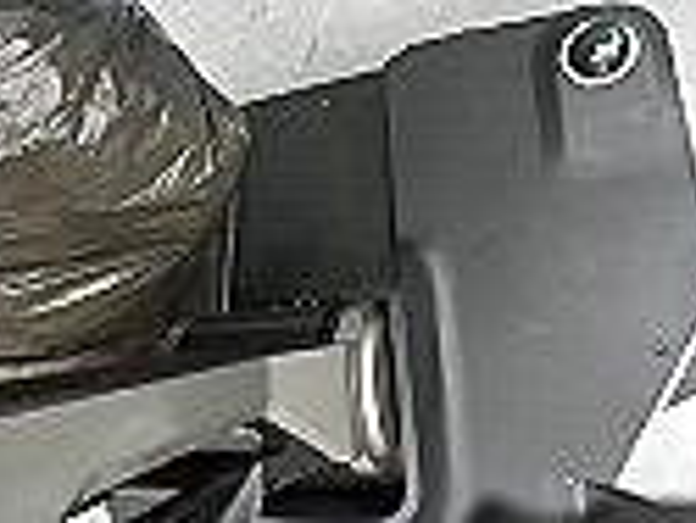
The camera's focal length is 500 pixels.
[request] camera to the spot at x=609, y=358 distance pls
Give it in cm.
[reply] That's 36.7 cm.
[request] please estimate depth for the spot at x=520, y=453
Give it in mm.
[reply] It's about 372 mm away.
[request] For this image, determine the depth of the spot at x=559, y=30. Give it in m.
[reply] Roughly 0.406 m from the viewpoint.
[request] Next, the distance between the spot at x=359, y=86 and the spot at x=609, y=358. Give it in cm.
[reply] It's about 34.2 cm.
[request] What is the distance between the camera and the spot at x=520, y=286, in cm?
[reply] Somewhere near 39.3 cm.
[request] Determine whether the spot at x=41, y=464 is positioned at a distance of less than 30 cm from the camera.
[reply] yes
